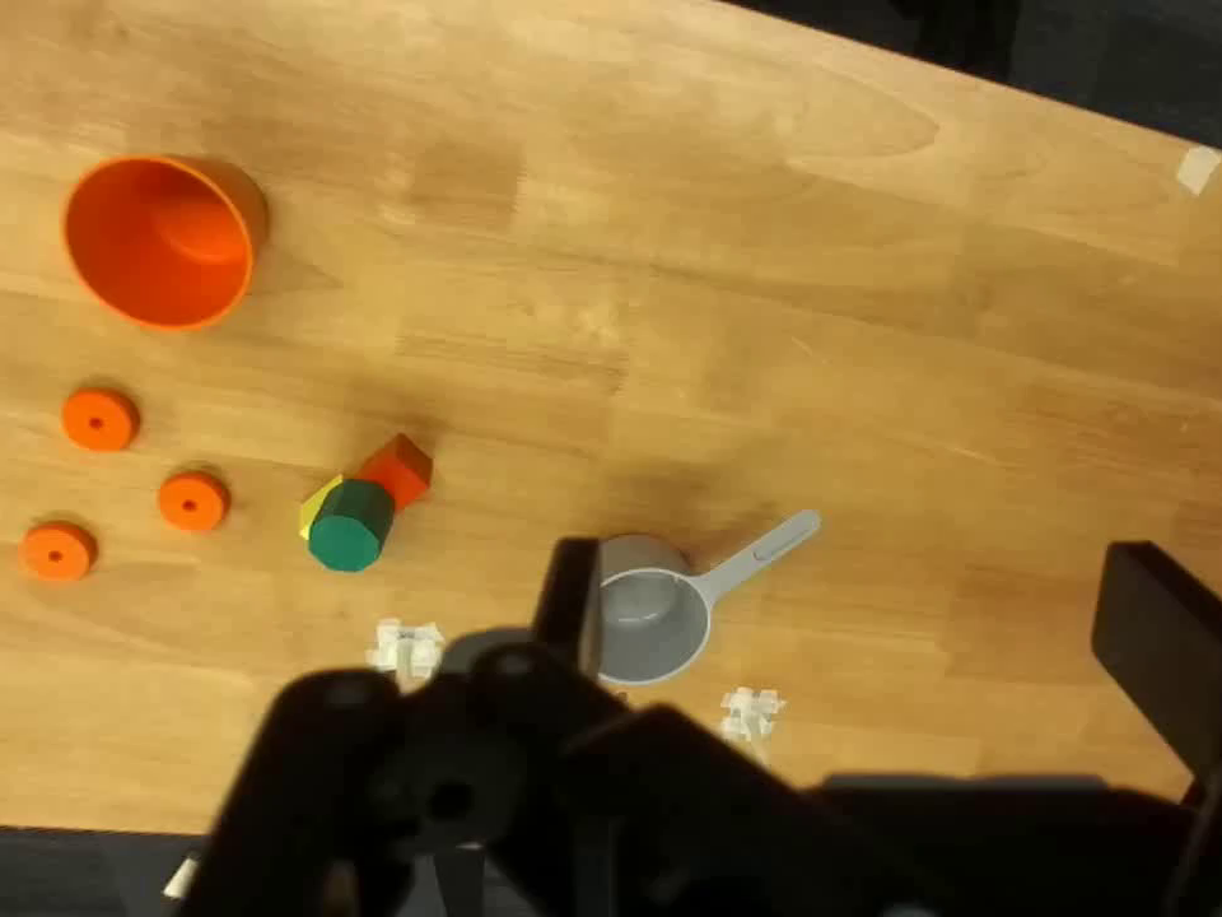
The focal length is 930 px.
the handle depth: 0.570 meters
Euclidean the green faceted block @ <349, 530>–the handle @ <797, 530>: 0.259 meters
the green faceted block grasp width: 0.037 meters
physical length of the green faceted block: 0.052 meters
